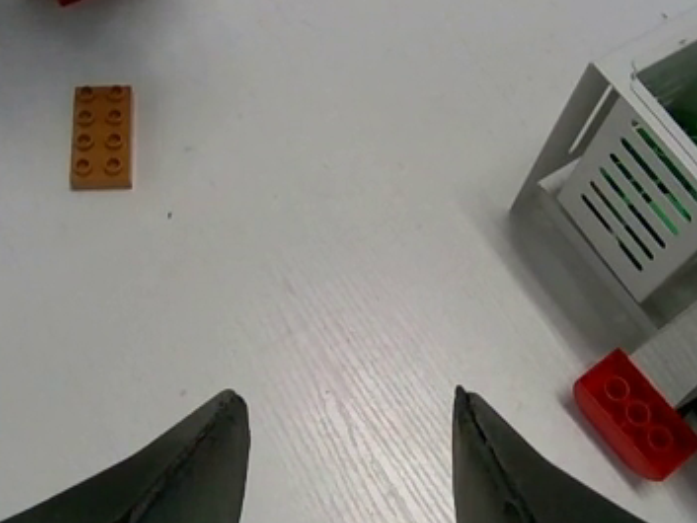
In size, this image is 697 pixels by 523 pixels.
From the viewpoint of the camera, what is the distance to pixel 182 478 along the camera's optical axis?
100mm

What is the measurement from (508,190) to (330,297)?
12.6 centimetres

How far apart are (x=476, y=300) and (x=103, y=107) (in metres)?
0.24

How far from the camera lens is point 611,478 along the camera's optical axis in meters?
0.38

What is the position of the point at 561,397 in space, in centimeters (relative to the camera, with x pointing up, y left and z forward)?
(-7.2, -11.3, 40.1)

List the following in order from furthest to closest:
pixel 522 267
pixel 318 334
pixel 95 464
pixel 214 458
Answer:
pixel 522 267, pixel 318 334, pixel 95 464, pixel 214 458

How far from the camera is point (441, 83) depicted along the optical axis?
48.8cm

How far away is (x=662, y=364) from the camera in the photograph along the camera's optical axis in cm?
41.5

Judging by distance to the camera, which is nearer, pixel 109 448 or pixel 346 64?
pixel 109 448

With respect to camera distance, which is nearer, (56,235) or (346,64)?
(56,235)

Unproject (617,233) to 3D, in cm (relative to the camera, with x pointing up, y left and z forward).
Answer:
(1.4, -13.7, 39.1)

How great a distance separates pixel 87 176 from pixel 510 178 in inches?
9.42

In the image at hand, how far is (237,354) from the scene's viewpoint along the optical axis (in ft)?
1.31

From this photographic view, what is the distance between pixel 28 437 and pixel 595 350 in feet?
0.97

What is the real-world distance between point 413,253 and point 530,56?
166 millimetres

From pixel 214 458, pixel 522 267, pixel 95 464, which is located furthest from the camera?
pixel 522 267

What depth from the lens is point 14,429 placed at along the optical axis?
0.37m

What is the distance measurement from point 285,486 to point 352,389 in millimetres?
60

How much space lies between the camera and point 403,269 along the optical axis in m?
0.43

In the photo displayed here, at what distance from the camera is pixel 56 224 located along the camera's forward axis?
1.393ft

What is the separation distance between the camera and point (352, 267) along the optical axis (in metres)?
0.43

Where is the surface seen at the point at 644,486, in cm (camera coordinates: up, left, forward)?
(-11.5, -15.2, 38.3)

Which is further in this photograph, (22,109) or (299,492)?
(22,109)
